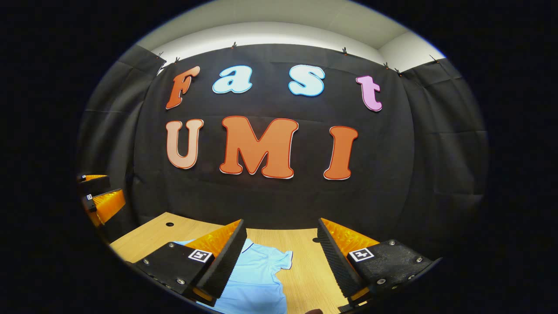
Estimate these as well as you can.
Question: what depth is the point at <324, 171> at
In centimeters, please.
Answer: 65.3

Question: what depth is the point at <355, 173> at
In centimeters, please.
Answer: 66.8

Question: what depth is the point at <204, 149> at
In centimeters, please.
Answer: 60.6

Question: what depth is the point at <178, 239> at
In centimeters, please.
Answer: 42.1

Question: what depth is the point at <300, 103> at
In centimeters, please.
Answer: 62.3

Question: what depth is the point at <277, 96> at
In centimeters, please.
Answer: 61.7

